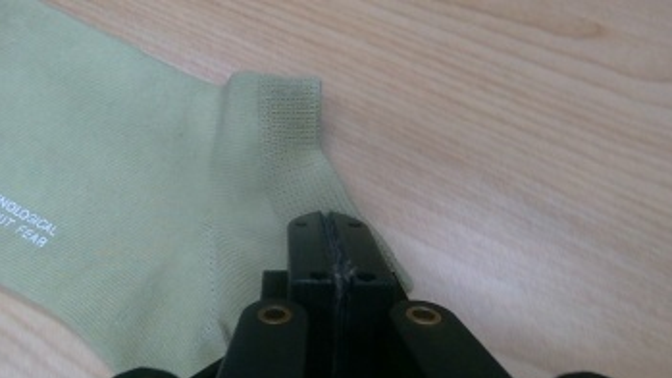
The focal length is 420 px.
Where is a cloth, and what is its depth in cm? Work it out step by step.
Location: (108, 178)
Edges: (56, 312), (130, 47)
Size in pixels = √((130 - 56)² + (312 - 47)²) = 275 px
True size ≈ 8.5 cm
Distance from the camera = focal length × true size / size in pixels = 420 × 8.5 / 275 = 13.0 cm
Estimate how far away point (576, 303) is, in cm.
11.3
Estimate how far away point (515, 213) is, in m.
0.12
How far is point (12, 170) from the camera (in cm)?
12.1
